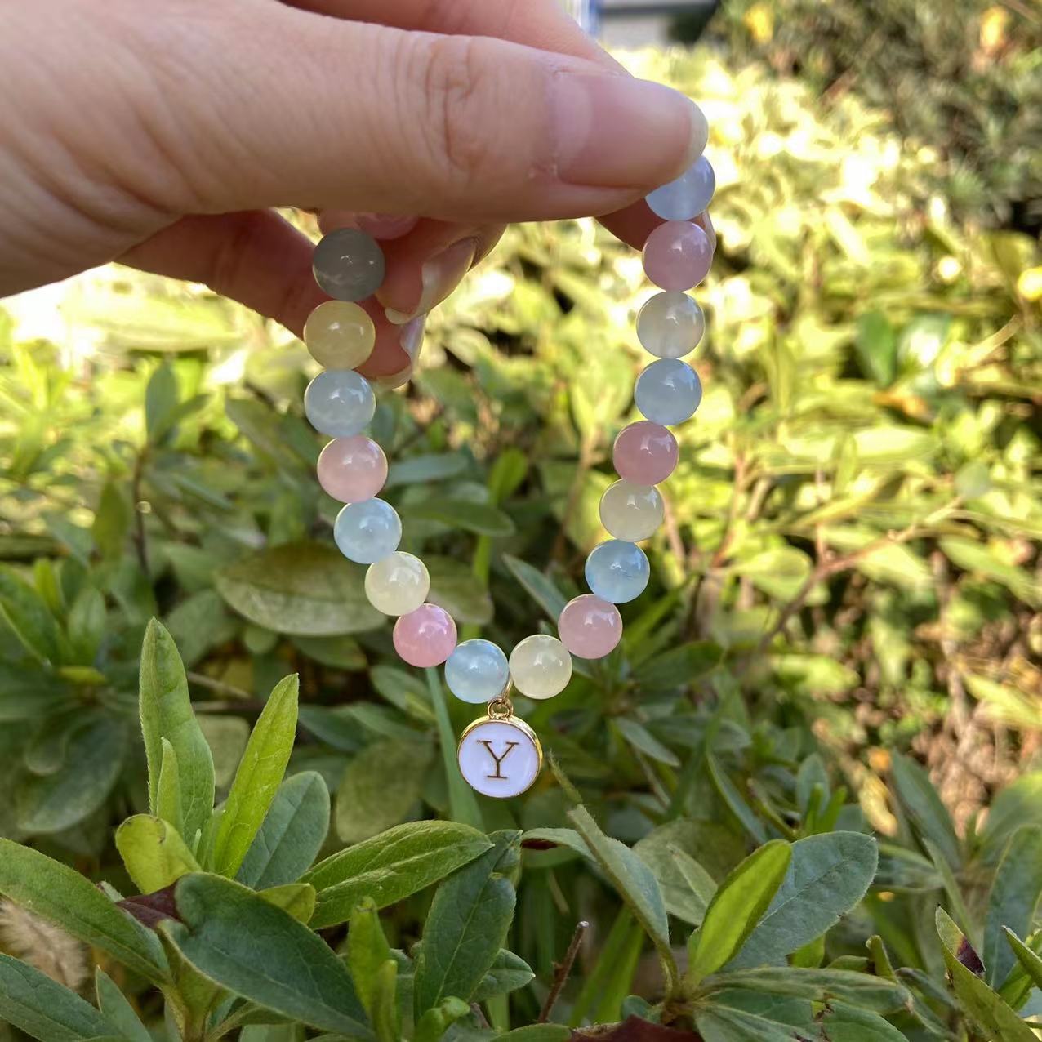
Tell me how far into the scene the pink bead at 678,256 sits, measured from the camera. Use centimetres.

18.1 cm

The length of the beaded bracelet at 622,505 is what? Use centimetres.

7.8 cm

